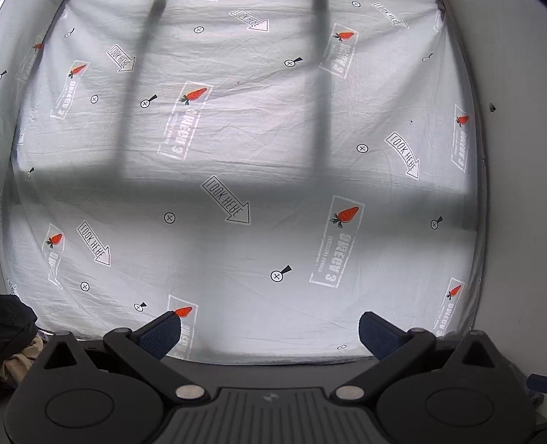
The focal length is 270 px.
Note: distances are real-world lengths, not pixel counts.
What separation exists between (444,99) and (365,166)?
0.398 m

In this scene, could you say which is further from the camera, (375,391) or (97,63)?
(97,63)

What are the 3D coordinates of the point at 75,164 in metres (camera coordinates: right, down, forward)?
(-0.575, -0.186, 0.623)

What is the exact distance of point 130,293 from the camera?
2.116 feet

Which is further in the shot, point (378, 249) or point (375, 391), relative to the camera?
point (378, 249)

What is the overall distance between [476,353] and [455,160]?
0.819 m

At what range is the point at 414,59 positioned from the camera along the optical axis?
0.661 metres

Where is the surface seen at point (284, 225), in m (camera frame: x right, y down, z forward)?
(0.027, 0.009, 0.641)

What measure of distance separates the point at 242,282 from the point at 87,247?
1.510 ft

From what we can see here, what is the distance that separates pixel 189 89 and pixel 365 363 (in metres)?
0.922

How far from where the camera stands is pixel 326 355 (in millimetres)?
704

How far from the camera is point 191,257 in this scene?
0.639 meters

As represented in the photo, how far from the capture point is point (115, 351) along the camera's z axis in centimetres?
7.2

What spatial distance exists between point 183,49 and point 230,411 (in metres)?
0.822

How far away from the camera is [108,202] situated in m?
0.628

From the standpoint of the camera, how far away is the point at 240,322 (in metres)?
0.654

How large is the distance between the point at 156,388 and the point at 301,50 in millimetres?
795

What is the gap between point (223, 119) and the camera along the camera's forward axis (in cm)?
64.1

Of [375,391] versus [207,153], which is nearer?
[375,391]

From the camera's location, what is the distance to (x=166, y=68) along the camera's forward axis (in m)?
0.623

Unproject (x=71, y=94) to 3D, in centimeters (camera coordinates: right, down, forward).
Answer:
(-63.3, -43.0, 61.0)
